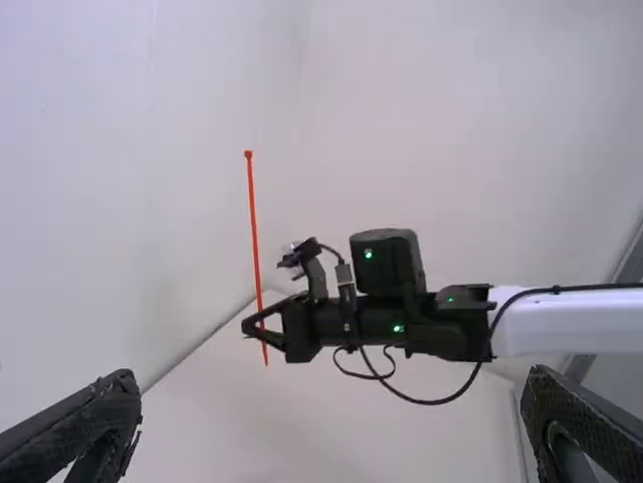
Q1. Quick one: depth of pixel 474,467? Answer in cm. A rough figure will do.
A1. 70 centimetres

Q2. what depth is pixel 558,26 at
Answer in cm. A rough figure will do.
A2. 73 centimetres

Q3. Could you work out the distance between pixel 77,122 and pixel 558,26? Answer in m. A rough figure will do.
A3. 0.82 metres

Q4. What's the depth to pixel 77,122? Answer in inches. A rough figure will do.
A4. 17 inches

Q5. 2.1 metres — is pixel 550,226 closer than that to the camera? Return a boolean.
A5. True

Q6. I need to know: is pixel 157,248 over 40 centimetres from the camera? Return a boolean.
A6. True

